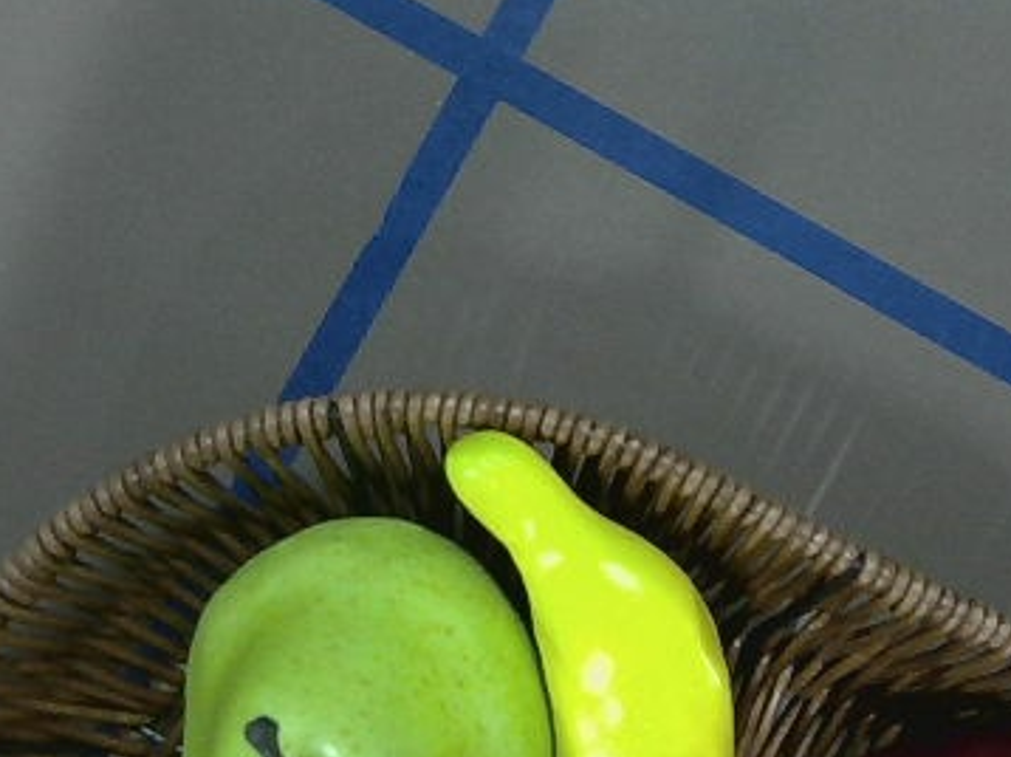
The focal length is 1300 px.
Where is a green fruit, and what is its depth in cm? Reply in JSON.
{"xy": [368, 738], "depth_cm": 20.9}
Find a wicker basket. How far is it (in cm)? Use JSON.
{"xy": [49, 682], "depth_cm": 26.8}
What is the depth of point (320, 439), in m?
0.249
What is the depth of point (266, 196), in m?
0.288
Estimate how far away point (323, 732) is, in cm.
20.8
